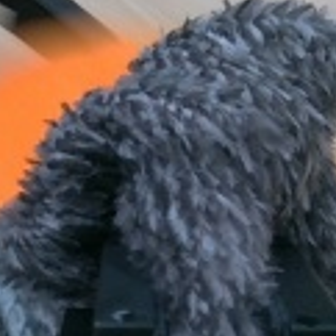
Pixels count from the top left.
the surface at 162,23 or the surface at 215,212 nearer camera: the surface at 215,212
the cloth @ 215,134 or the surface at 4,34 nearer camera: the cloth @ 215,134
real distance the cloth @ 215,134 to the surface at 226,218: 1.0 centimeters
the surface at 295,270 depth from viewpoint: 8.2 centimeters
depth to the surface at 226,218: 7.2 centimeters
the surface at 40,318 depth estimate: 8.2 centimeters
viewer distance to the surface at 284,307: 7.3 centimeters
